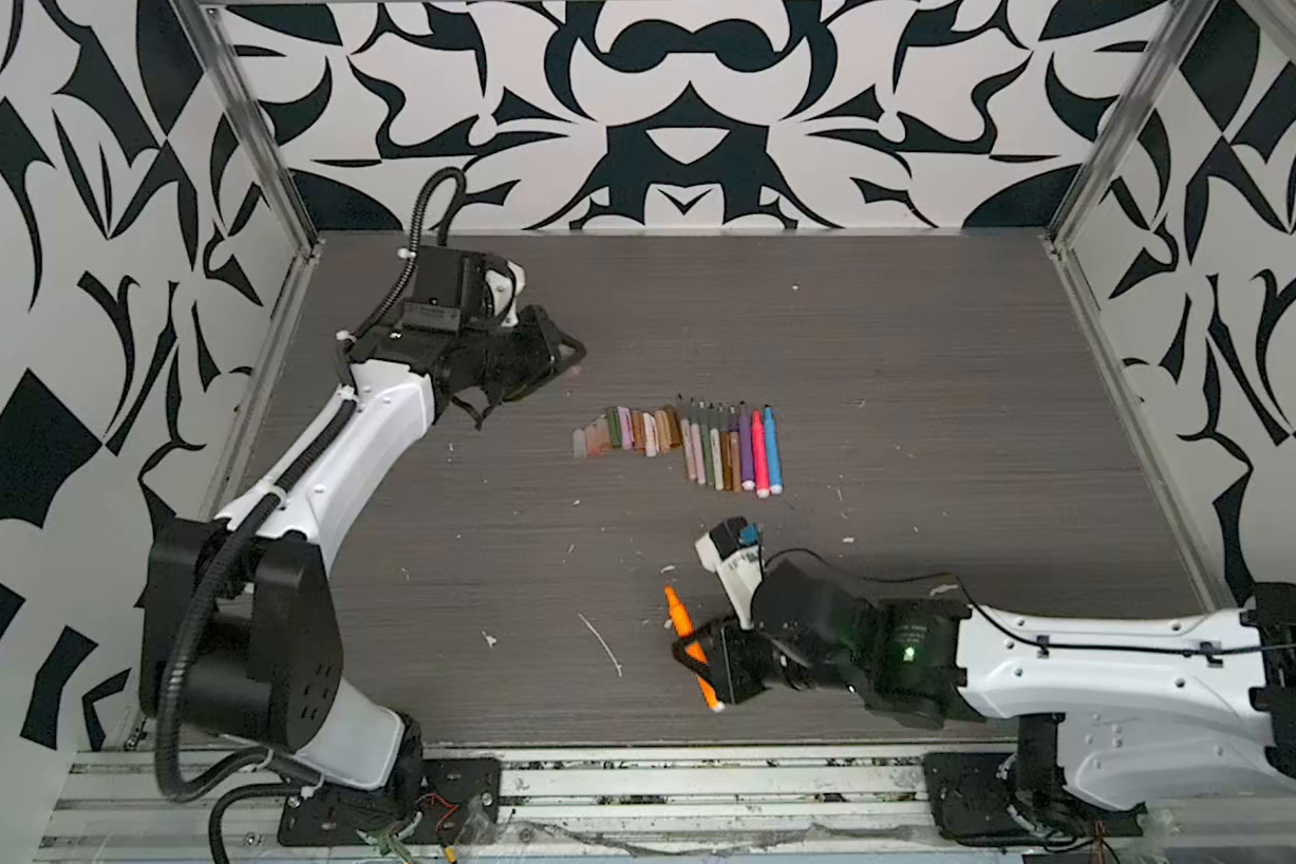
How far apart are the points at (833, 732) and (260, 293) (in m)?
0.940
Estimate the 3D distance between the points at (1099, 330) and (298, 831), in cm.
117.0
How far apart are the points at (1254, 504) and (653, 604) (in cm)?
68.6
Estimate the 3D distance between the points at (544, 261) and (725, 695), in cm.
74.2
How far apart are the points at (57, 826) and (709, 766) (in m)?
0.611
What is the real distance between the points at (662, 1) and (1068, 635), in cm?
79.8
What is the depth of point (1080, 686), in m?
0.508
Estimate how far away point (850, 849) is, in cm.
72.9
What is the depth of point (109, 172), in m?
0.838
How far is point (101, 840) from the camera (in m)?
0.732
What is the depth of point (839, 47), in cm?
104.2
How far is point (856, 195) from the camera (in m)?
1.222
